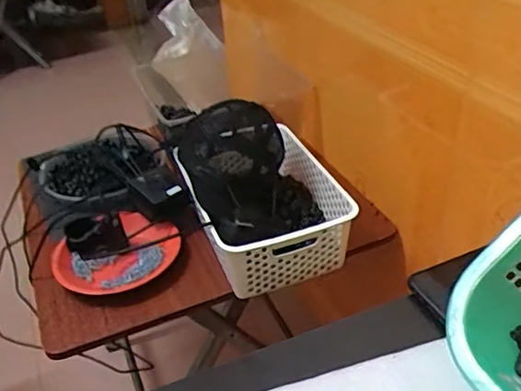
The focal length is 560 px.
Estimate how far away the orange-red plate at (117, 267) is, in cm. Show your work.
Edge pixels: (58, 283), (178, 229)
True size ≈ 21.1 cm
Size in pixels = √((178 - 58)² + (283 - 229)²) = 132 px
Distance = focal length · true size / size in pixels = 560 · 21.1 / 132 = 89.5 cm
